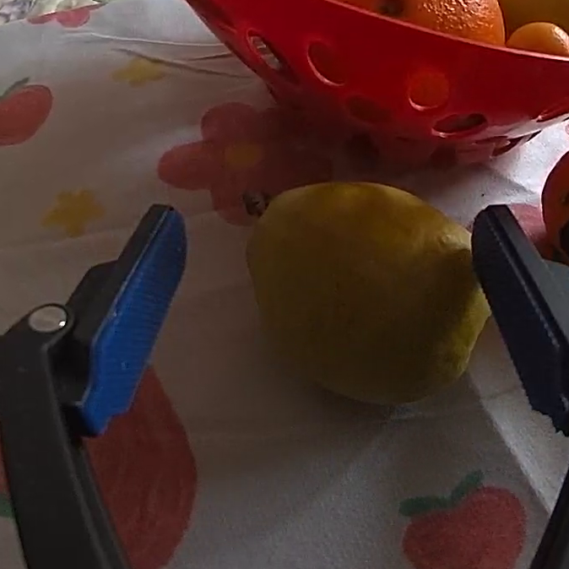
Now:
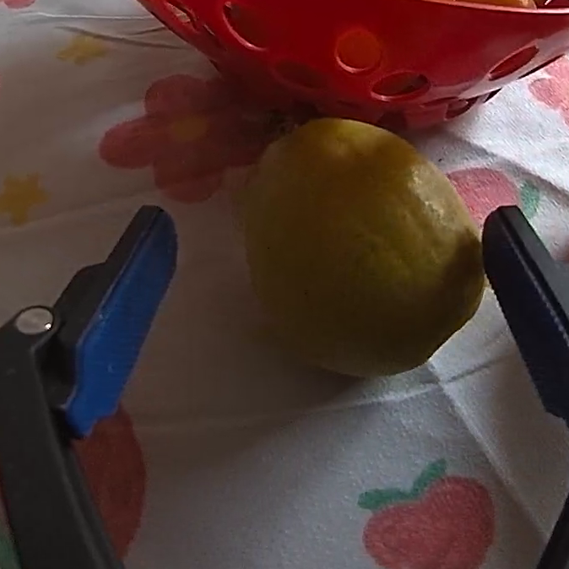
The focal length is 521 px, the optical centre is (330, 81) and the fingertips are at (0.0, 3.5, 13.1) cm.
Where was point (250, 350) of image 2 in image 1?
[301, 365]
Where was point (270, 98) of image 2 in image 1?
[326, 130]
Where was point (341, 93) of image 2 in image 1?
[402, 129]
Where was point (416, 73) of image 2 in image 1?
[474, 113]
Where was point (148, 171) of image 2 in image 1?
[204, 193]
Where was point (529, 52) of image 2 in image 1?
out of view
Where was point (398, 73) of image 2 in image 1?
[459, 113]
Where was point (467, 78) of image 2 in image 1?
[516, 119]
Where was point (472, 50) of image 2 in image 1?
[524, 93]
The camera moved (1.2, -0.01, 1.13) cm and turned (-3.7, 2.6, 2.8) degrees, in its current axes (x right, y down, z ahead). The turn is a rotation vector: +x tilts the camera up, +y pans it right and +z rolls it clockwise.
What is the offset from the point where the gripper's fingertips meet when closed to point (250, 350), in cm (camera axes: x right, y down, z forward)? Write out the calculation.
In image 1: (301, 365)
Lens distortion: too large to triangulate
Estimated depth ~ 13.4 cm
Right of the camera ~ -2.3 cm
Down from the camera ~ 7.8 cm
From the fingertips = (right, down, depth) - fingertips = (-2.3, 7.8, 13.4) - (0.0, 3.5, 13.1) = (-2.3, 4.3, 0.3) cm
Between the fingers? no
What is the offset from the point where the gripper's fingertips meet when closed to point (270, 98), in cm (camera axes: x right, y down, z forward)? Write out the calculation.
In image 1: (326, 130)
Lens distortion: small
Without the rotation = (326, 130) rotated by (3.7, -2.6, -2.8) degrees = (304, 97)
Shift in x = 304 - 270 = 34 px
Pixels from centre = 304 - 330 = -26 px
Depth = (focal length * move right - pixels from centre * move ahead) / shift = (521 * 1.2 - (-26) * 1.13) / 34 = (625.2 - (-29.38)) / 34 = 654.58 / 34 = 19.3 cm
Right of the camera = (x - centre x) * depth / focal length = (270 - 330) * 19.3 / 521 = -2.2 cm
Down from the camera = (y - centre y) * depth / focal length = (98 - 81) * 19.3 / 521 = 0.6 cm
From the fingertips = (right, down, depth) - fingertips = (-2.2, 0.6, 19.3) - (0.0, 3.5, 13.1) = (-2.2, -2.9, 6.2) cm
Between the fingers? no
